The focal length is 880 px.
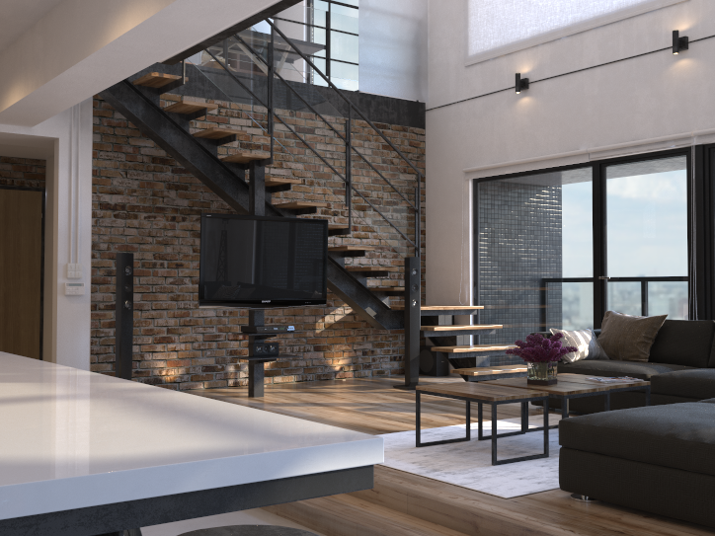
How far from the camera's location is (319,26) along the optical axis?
887 centimetres

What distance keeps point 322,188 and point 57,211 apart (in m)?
2.62

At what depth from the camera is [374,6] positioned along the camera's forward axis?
9114mm

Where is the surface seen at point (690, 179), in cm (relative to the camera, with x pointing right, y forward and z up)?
(266, 696, 71)

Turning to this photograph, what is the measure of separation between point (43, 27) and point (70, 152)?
180 centimetres

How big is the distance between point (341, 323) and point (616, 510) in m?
5.43

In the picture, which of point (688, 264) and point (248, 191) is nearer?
point (688, 264)

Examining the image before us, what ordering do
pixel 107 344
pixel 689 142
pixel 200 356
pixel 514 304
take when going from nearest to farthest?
pixel 689 142 < pixel 107 344 < pixel 200 356 < pixel 514 304

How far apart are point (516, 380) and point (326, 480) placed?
4.28 metres

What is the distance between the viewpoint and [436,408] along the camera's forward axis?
263 inches

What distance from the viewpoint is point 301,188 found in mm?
8619

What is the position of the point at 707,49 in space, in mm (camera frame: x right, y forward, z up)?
(2735, 6794, 1705)

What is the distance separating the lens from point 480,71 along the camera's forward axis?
887 cm

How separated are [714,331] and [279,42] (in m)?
4.88

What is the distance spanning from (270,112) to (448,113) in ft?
8.56

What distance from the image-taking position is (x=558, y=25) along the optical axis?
8.02 meters

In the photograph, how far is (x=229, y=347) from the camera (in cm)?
813

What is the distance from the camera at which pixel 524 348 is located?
16.4 ft

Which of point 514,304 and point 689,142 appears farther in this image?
point 514,304

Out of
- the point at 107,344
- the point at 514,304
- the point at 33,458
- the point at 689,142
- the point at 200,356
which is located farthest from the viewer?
the point at 514,304

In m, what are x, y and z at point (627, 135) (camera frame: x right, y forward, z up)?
(2.29, 7.40, 1.12)

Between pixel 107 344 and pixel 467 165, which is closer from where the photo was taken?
pixel 107 344

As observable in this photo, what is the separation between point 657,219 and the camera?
7249mm
